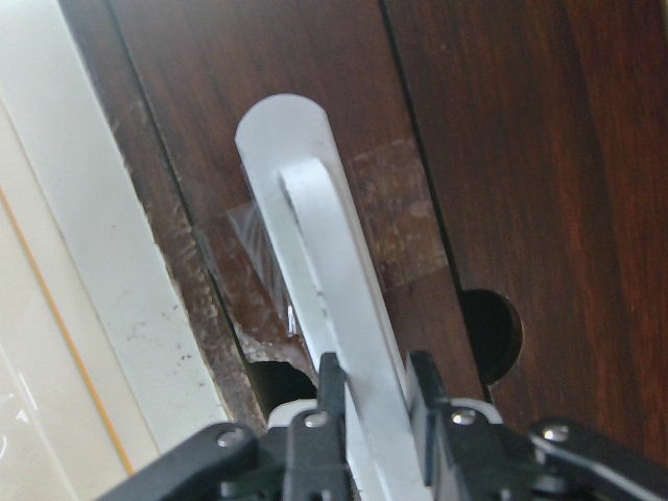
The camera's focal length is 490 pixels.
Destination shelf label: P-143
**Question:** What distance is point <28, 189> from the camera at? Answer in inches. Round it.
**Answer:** 6 in.

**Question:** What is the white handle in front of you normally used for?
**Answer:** Pulling something open or shut

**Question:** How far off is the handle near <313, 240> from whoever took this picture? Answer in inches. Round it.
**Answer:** 5 in.

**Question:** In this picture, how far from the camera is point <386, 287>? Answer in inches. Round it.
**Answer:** 7 in.

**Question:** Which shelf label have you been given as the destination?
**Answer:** P-143

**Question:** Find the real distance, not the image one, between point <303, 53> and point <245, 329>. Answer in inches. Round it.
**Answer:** 4 in.

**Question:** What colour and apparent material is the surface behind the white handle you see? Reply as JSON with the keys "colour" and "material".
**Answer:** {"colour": "dark brown", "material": "wood"}

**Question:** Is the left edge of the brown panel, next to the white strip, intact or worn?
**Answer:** It is worn and chipped.

